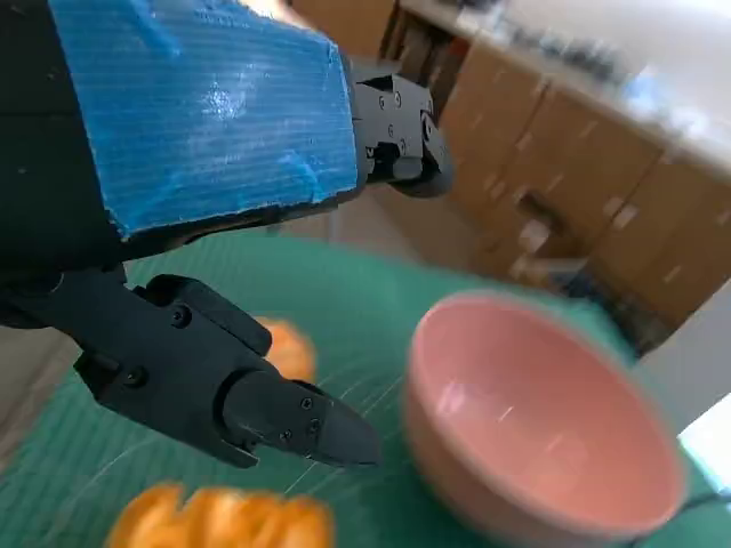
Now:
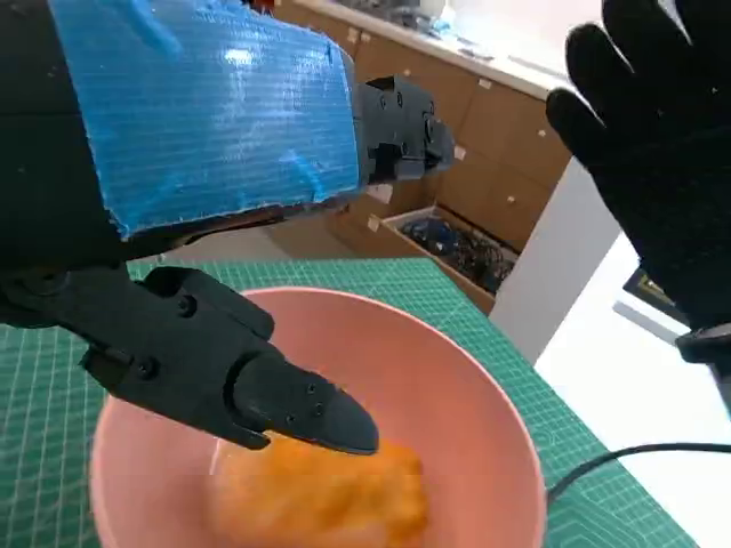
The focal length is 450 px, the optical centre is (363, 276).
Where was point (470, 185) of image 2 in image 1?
[628, 250]
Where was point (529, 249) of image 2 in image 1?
[687, 327]
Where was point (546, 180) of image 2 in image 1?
[719, 264]
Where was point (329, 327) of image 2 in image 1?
[526, 337]
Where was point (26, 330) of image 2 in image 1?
[312, 284]
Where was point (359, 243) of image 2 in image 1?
[498, 280]
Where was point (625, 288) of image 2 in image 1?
out of view
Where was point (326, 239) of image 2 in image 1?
[467, 268]
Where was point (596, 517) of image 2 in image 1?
out of view
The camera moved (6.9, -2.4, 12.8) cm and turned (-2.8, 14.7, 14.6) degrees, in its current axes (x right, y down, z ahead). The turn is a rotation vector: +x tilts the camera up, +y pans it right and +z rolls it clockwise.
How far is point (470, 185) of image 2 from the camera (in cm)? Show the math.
Match in image 1: (628, 250)
Lens distortion: small
Corrected for the turn = (628, 250) rotated by (2.8, -14.7, -14.6) degrees = (477, 186)
Shift in x = 477 − 470 = 7 px, too small to triangulate
Estimated depth ≈ 182.4 cm
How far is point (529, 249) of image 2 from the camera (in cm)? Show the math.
Match in image 1: (687, 327)
Lens distortion: small
Corrected for the turn = (687, 327) rotated by (2.8, -14.7, -14.6) degrees = (536, 241)
Shift in y = 241 − 249 = -8 px, too small to triangulate
Estimated depth ≈ 97.2 cm
